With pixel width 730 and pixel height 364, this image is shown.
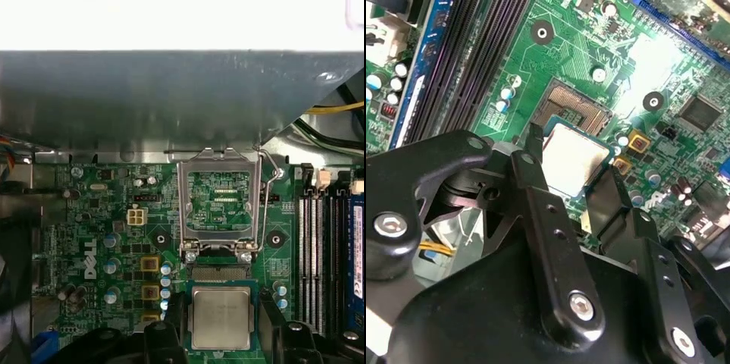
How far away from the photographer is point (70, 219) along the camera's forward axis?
0.20m

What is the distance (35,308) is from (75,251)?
0.04 m

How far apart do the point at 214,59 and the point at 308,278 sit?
17.1 centimetres

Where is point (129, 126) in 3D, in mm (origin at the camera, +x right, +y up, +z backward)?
(-22, 23, -128)

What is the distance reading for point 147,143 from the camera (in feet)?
0.56

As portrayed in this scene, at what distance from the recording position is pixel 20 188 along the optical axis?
0.17 m

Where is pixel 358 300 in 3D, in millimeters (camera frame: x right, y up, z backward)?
(104, -70, -167)

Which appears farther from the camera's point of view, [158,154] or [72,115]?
[158,154]

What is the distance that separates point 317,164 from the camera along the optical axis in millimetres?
198

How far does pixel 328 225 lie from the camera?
7.33 inches

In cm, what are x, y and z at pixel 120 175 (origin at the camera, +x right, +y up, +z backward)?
(-4.0, 0.4, -19.9)

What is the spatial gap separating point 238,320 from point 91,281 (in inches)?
4.01

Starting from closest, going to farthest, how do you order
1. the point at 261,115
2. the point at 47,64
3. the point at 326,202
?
the point at 47,64 → the point at 261,115 → the point at 326,202

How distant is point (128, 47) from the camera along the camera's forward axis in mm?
58

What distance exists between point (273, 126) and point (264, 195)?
78 millimetres

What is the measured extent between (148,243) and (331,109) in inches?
5.40

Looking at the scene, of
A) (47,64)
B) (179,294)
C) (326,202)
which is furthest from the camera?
(326,202)

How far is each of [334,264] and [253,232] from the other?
5.5cm

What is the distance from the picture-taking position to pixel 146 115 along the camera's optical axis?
108mm

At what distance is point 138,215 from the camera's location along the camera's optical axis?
0.19m

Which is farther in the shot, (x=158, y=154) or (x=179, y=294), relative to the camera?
(x=158, y=154)

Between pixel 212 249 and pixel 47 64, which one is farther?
pixel 212 249

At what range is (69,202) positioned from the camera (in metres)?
0.20
